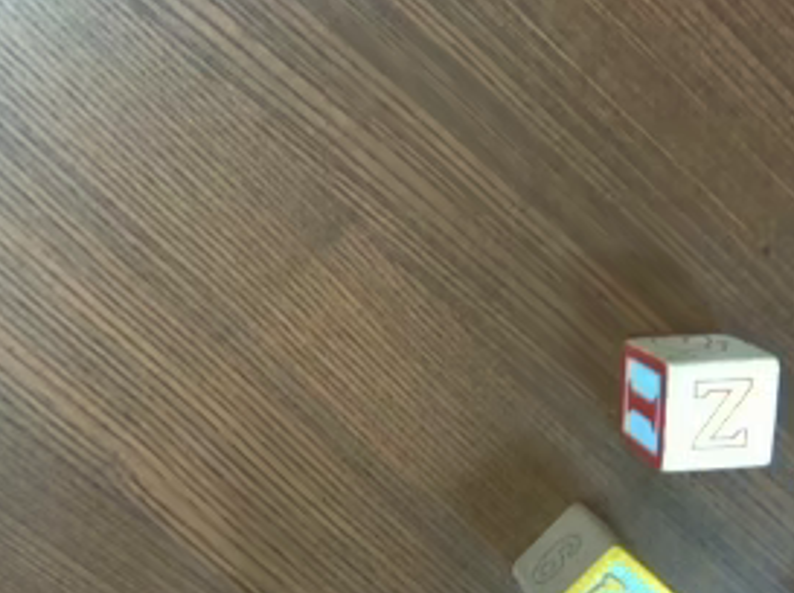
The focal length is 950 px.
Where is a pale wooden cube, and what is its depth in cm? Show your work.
Position in the image: (699, 402)
Edges: (623, 402), (778, 402)
Size in the image = 778 - 623 = 155 px
Real size ≈ 3.9 cm
Depth = focal length · real size / size in the image = 950 · 3.9 / 155 = 23.9 cm
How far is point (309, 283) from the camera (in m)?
0.258
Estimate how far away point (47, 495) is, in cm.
26.5
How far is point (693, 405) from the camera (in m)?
0.244
